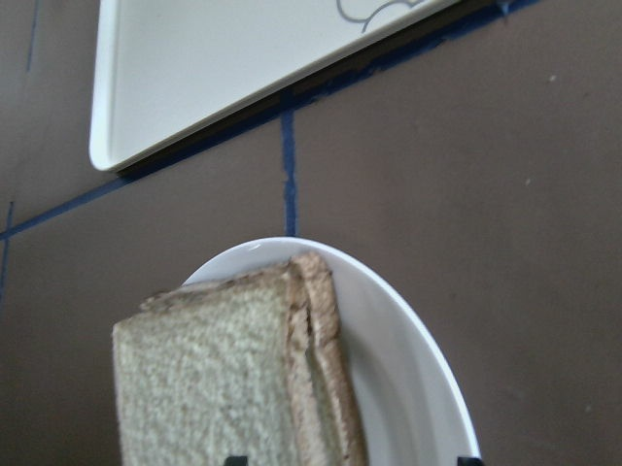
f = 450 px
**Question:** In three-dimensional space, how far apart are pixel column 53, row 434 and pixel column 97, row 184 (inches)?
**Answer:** It's about 8.4 in.

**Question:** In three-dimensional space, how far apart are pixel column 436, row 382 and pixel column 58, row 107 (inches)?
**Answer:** It's about 19.3 in.

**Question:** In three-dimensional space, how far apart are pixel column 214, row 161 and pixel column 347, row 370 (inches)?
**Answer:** It's about 7.1 in.

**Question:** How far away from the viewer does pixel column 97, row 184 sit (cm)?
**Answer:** Close to 40.3 cm.

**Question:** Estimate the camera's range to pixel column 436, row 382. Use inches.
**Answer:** 6.6 in or so.

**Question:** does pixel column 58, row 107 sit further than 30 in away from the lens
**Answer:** Nope.

